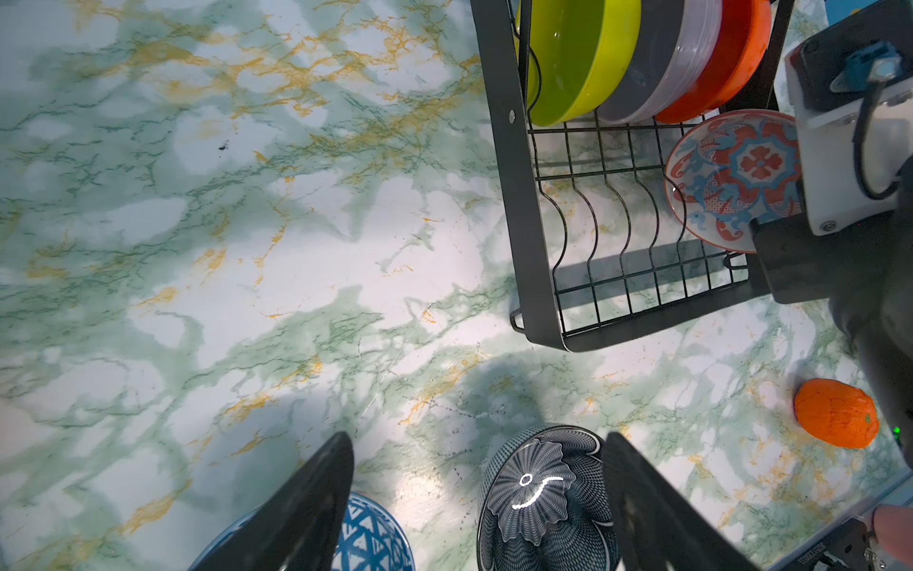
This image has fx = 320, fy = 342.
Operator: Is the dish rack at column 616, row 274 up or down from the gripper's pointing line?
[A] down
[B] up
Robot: A
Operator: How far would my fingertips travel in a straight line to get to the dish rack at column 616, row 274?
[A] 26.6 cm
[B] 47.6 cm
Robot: A
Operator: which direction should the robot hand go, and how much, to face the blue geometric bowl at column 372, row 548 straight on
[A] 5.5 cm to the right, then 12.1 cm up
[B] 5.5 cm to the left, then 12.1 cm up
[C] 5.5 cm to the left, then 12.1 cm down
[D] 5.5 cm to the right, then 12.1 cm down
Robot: C
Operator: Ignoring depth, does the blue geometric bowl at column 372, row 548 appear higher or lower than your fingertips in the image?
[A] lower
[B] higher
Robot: A
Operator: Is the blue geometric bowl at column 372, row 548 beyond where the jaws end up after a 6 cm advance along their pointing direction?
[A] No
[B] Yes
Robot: A
